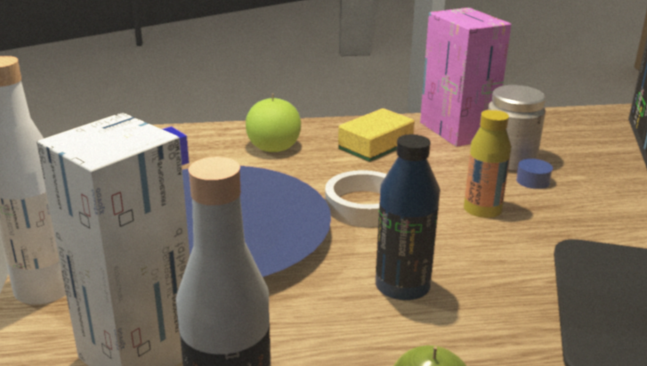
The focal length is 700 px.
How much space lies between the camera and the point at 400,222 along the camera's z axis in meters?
0.639

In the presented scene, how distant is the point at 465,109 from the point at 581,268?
323 mm

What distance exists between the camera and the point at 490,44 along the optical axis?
0.937 m

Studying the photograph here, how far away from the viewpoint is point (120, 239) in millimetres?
502

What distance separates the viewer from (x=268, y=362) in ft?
1.549

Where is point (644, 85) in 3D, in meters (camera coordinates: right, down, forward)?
(0.358, -0.109, 0.784)

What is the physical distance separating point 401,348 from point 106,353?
0.250 m

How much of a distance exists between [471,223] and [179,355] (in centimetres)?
37.5

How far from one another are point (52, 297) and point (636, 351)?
0.533 m

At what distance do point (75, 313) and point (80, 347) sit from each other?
0.038 m

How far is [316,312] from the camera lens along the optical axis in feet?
2.167

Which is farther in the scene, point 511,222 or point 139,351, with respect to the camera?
point 511,222

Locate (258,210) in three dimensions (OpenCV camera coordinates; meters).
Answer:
(-0.076, 0.032, 0.819)

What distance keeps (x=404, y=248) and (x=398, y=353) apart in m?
0.096

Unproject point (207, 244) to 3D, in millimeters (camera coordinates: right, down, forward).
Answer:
(-70, 37, 420)

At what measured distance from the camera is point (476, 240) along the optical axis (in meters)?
0.774

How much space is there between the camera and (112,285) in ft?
1.674

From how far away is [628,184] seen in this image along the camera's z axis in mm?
896

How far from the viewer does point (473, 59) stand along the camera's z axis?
0.935 metres
